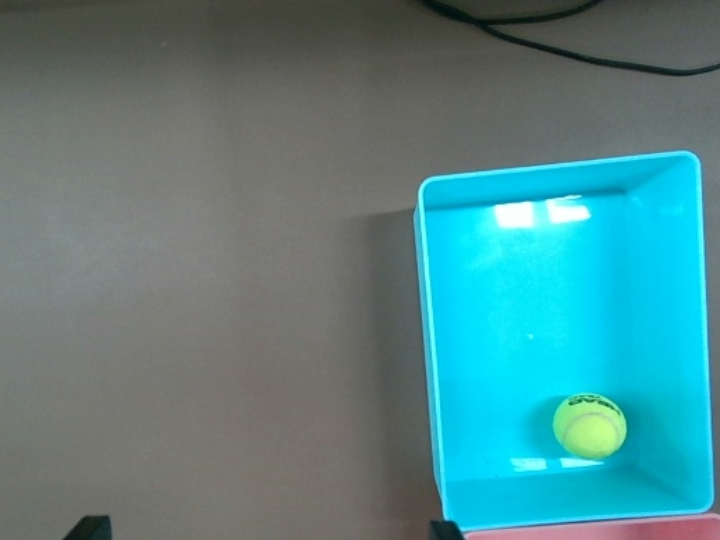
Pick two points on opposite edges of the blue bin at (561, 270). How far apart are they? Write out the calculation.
Physical span ~ 24.3 cm
Edges: (424, 351), (705, 331)
Span in pixels = sqrt((705 - 424)**2 + (351 - 331)**2) = 282 px
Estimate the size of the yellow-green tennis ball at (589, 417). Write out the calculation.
Physical span ~ 6.2 cm
Edges: (589, 394), (589, 458)
Span in pixels = 458 - 394 = 64 px
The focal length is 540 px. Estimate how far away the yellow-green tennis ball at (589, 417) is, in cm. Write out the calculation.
Distance = focal length * physical span / span in pixels = 540 * 6.2 / 64 = 52.3 cm
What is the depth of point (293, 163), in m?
0.572
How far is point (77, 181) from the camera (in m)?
0.585
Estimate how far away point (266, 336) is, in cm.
58.6
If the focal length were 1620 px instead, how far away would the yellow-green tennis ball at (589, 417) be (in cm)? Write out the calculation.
Distance = focal length * physical span / span in pixels = 1620 * 6.2 / 64 = 156.9 cm
